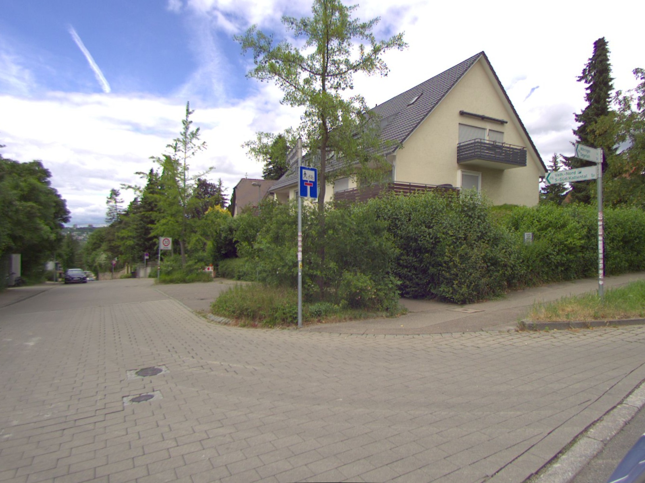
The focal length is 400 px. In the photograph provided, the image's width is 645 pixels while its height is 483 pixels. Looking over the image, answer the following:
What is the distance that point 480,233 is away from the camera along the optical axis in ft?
35.1

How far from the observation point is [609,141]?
23.6m

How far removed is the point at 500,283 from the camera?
10894 mm

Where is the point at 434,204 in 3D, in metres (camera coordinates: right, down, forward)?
(3.25, -1.02, 11.50)

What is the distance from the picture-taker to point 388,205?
508 inches

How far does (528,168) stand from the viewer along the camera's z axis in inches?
1022

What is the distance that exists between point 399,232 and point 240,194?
5206 cm

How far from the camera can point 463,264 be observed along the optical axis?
33.3 feet

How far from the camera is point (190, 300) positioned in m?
13.4

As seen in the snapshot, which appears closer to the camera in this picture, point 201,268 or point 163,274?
point 163,274

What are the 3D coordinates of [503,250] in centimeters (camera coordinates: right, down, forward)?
(485, 23, 1055)

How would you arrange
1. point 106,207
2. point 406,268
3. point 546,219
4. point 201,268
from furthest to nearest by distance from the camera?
point 106,207
point 201,268
point 546,219
point 406,268

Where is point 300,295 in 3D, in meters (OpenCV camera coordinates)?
(-0.50, 1.16, 8.97)

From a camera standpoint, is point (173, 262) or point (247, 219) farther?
point (173, 262)

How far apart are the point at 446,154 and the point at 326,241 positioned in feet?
52.5

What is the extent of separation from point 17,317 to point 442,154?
20.2 metres

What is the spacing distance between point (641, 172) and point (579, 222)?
1625 cm

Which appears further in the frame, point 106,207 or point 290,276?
point 106,207

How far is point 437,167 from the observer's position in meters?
22.6

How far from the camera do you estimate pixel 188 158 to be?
30.9 meters

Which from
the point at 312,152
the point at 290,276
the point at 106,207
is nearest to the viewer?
the point at 290,276

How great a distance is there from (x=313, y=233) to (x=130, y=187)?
79.4 feet

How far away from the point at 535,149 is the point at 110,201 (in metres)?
74.9
